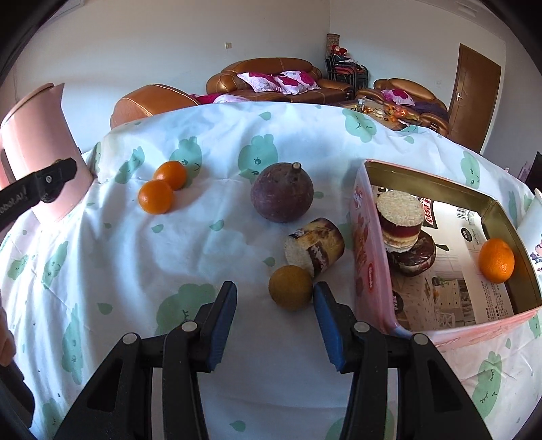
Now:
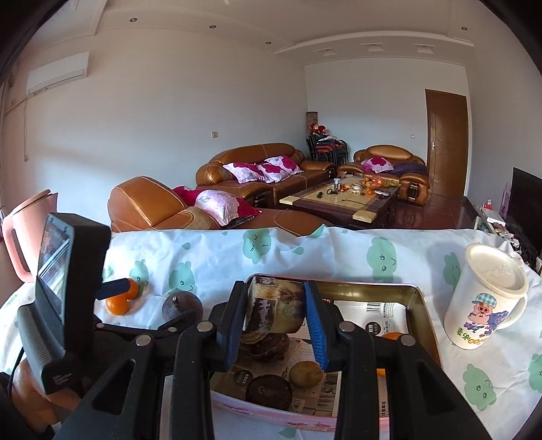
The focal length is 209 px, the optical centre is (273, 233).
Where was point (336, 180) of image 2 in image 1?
[360, 101]
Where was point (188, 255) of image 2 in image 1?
[267, 126]
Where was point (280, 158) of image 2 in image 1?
[298, 72]
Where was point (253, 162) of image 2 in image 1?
[269, 73]
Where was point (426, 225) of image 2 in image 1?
hidden
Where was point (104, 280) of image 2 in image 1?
[128, 175]
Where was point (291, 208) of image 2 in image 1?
hidden
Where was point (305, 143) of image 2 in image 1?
[323, 62]
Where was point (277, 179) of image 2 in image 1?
[294, 92]
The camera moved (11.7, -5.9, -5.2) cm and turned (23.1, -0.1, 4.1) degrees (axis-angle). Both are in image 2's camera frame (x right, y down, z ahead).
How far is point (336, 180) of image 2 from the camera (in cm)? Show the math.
Match in image 1: (360, 101)
Lens distortion: too large to triangulate
Estimated depth ~ 179.5 cm
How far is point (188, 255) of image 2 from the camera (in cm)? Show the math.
Match in image 1: (267, 126)
Lens distortion: too large to triangulate
Estimated depth ~ 29.2 cm
